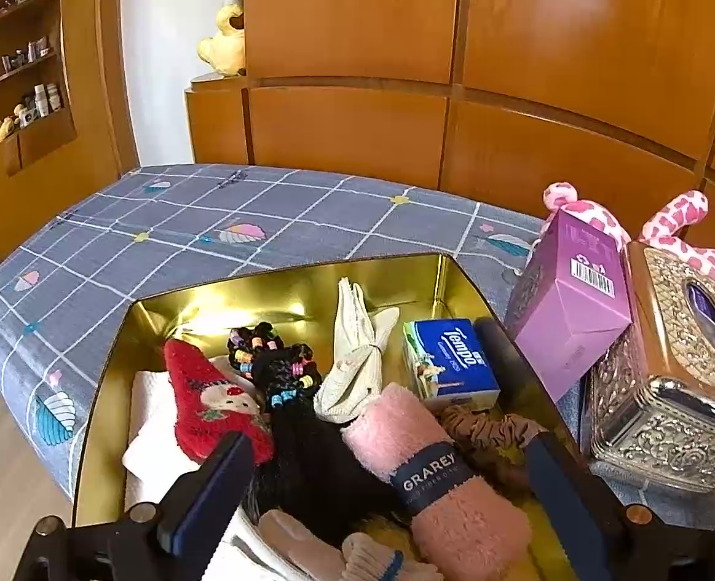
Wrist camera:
need distance the spot at [174, 133] to the gold tin @ [104, 391]
Approx. 64.9 inches.

Tell me how far it is between the spot at [323, 259] and the spot at [503, 80].
Approx. 13.9 inches.

For this image, is the camera closer to the gold tin @ [104, 391] or not, when compared with the spot at [602, 58]? Write 1 for yes and 0 for no.
1

